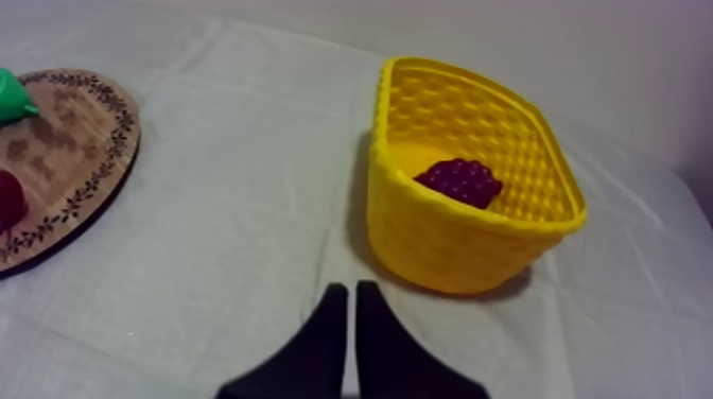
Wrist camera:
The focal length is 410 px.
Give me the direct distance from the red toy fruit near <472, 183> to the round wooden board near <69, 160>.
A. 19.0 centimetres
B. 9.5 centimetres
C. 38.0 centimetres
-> C.
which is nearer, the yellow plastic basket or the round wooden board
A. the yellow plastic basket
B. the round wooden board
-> B.
